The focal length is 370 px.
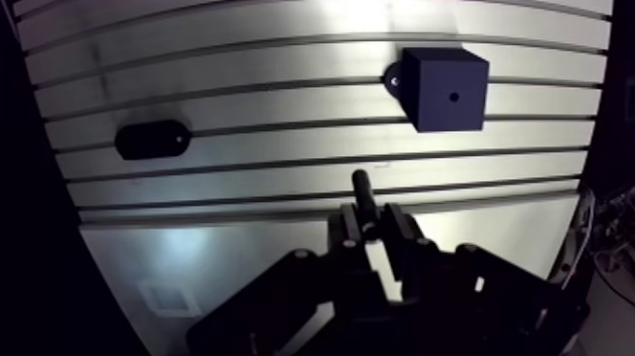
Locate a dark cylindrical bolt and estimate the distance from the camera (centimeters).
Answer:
(361, 192), 19.1 centimeters

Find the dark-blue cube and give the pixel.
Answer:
[429, 112]

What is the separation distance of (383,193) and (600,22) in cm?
39.7

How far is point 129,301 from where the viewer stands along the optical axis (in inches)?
22.22

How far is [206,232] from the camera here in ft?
1.603

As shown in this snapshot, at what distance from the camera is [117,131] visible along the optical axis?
420 millimetres

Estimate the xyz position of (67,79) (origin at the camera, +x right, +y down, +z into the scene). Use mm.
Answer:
(-323, -129, 383)

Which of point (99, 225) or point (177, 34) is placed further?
point (99, 225)

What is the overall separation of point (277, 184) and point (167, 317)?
1.129 feet

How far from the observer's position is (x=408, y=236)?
14.3 cm

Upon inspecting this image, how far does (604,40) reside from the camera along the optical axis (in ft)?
1.197

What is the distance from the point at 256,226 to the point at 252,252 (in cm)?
4.8

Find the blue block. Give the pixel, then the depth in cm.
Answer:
(448,89), 33.6 cm

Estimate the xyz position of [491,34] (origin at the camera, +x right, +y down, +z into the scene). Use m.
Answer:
(0.204, -0.167, 0.371)

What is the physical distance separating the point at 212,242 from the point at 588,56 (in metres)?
0.591

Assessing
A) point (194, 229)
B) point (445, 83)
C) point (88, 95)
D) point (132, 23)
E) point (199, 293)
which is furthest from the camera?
point (199, 293)

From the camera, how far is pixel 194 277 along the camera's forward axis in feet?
1.750

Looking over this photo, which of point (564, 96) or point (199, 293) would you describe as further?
point (199, 293)

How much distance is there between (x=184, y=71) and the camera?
0.387 meters

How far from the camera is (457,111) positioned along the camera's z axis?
34.7cm
